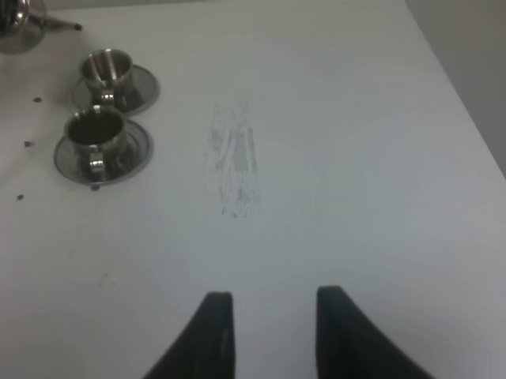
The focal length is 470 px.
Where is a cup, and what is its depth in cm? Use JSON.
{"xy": [106, 71], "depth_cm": 53.8}
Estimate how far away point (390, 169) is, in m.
0.485
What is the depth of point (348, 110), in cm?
54.2
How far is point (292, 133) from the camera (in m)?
0.518
